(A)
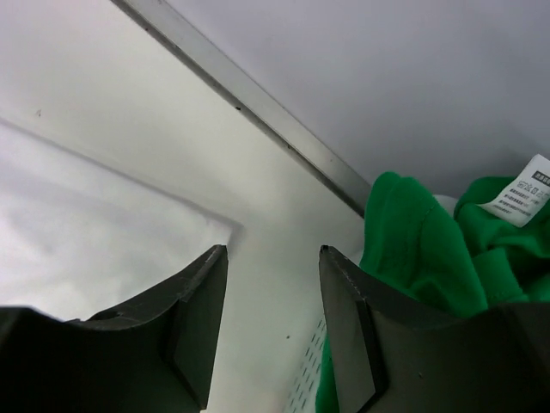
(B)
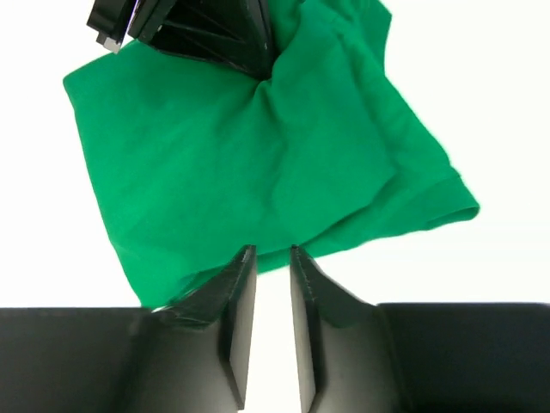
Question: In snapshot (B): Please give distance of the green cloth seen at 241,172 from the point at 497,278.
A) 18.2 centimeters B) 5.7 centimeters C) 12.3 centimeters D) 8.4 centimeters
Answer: A

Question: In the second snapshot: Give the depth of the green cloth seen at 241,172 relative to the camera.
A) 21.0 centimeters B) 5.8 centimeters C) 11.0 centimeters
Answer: A

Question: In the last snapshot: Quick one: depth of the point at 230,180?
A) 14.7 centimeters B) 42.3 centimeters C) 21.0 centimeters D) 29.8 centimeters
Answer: C

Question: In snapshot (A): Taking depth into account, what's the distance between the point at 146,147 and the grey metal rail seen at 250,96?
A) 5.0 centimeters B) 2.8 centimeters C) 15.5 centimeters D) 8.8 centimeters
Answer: D

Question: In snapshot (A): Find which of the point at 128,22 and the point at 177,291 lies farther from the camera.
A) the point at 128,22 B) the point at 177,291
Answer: A

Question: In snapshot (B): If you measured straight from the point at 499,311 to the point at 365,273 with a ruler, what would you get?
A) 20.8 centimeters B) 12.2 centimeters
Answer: A

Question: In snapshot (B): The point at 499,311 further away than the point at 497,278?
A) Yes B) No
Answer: B

